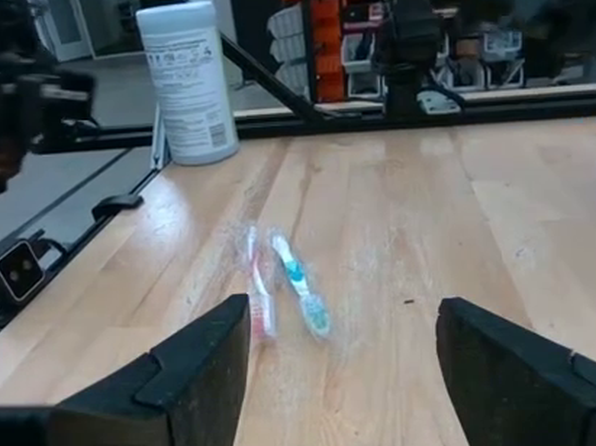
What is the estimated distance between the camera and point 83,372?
32.7 centimetres

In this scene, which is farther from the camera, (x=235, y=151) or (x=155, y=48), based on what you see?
(x=235, y=151)

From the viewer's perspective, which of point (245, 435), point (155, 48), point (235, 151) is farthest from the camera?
point (235, 151)

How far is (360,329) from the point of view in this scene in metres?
0.34

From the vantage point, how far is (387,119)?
0.71 metres

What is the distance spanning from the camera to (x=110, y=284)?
42.4cm

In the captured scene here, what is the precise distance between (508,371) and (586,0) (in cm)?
42.8

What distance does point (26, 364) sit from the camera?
341 mm

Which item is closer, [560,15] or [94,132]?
[560,15]

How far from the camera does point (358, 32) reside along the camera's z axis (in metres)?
2.41

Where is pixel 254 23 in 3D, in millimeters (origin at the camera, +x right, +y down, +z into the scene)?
(-315, -1432, 3395)

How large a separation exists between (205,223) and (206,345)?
17.48 inches

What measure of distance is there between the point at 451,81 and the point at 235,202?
1.91 meters

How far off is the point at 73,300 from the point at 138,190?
233mm

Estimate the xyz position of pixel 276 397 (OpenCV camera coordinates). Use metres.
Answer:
(-0.014, 0.109, 0.291)

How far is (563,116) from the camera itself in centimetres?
67.8

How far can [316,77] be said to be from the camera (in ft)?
8.74

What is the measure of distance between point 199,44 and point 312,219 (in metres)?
0.29

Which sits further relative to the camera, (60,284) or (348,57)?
(348,57)

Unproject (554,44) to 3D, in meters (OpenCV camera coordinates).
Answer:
(0.226, -0.158, 0.415)

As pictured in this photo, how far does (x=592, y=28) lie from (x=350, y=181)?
27.6 cm

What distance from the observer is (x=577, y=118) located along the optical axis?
66.9 cm

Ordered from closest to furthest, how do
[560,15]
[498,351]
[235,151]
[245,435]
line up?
[498,351], [245,435], [560,15], [235,151]
